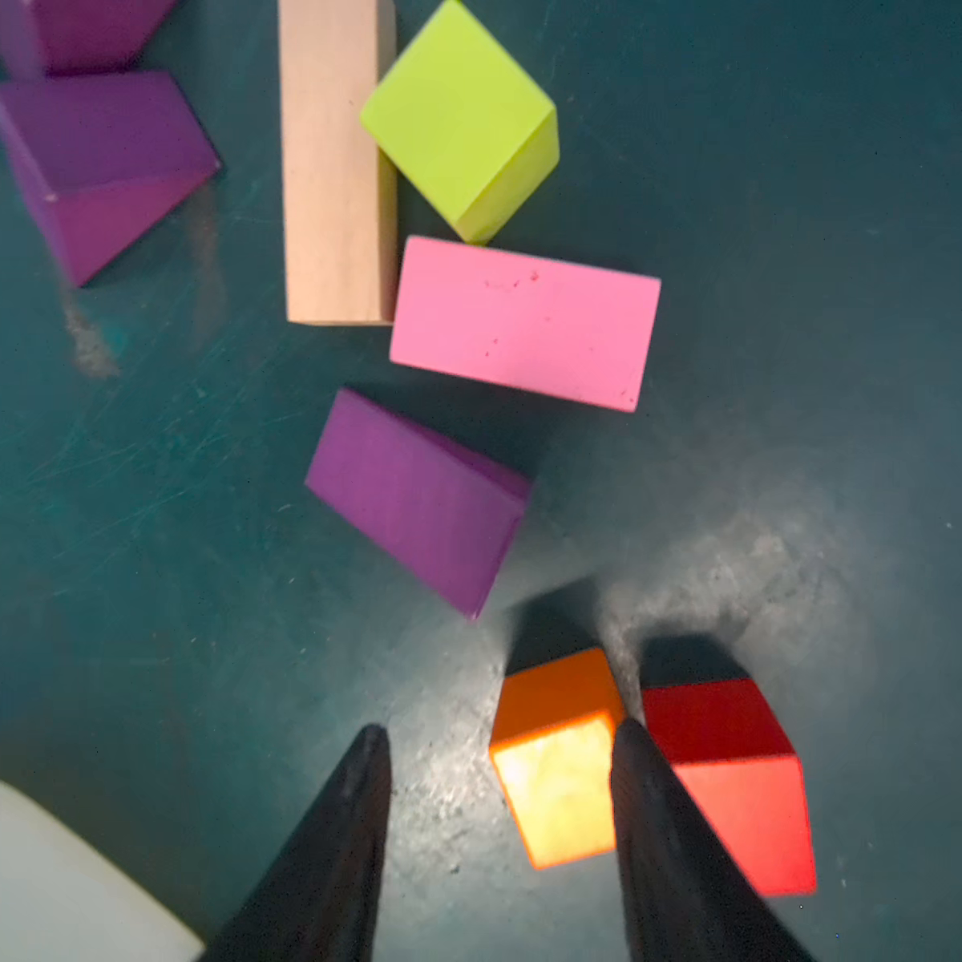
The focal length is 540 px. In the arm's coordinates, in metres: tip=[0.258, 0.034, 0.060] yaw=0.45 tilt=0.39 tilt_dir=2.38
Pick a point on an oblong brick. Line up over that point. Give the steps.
Oblong brick: at (418, 499)
Where the gripper would land: (520, 635)
Gap right in the picture ≈ -0.023 m
Gap up in the picture ≈ 0.038 m
Picture right, in the arm's axes = (cos(yaw), sin(yaw)) = (cos(0.45), sin(0.45)) = (0.900, 0.435)
Picture up, in the arm's axes = (-sin(yaw), cos(yaw)) = (-0.435, 0.900)
Move = gap right * picture right + gap up * picture up = -0.023 * (0.900, 0.435) + 0.038 * (-0.435, 0.900) = (-0.037, 0.024) m
Target = tip + move = (0.258, 0.034) + (-0.037, 0.024) = (0.221, 0.058) m
Length of the move = sqrt((-0.037)^2 + 0.024^2) = 0.044 m
Lined up before moving (within 0.02 m)? 0.044 >= 0.02, so no
